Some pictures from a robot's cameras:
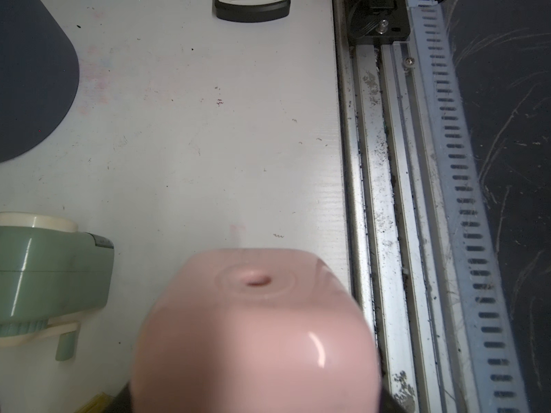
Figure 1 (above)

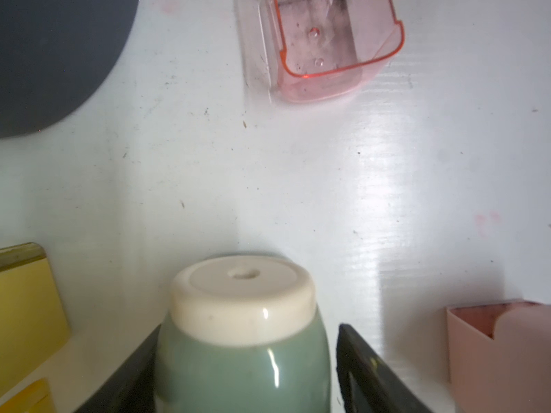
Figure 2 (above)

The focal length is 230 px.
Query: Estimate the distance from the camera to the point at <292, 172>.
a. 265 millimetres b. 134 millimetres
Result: b
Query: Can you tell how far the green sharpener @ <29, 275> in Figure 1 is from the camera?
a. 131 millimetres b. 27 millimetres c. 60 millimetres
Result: a
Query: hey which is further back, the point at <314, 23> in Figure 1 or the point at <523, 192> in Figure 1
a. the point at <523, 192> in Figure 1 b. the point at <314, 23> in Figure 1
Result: b
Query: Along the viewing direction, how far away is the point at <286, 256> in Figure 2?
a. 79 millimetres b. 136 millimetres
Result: b
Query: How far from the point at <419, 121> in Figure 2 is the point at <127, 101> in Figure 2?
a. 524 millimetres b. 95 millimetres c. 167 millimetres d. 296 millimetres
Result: c
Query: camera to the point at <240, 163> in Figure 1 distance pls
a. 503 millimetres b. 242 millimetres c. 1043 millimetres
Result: b
